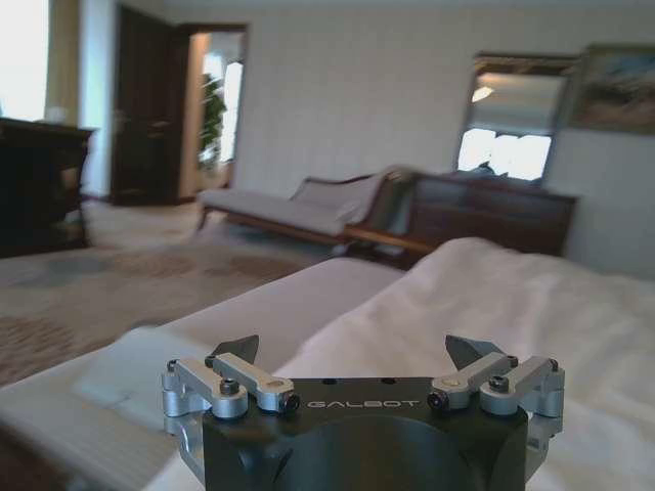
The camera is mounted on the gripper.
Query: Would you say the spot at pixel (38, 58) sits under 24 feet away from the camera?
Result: Yep
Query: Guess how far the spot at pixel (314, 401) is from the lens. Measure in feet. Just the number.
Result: 0.4
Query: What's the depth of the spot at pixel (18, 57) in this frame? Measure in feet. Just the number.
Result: 11.9
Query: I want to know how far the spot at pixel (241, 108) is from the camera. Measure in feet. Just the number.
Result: 13.7
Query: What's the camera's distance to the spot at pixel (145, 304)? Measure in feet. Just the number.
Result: 6.6
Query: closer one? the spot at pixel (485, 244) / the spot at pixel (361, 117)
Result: spot at pixel (485, 244)
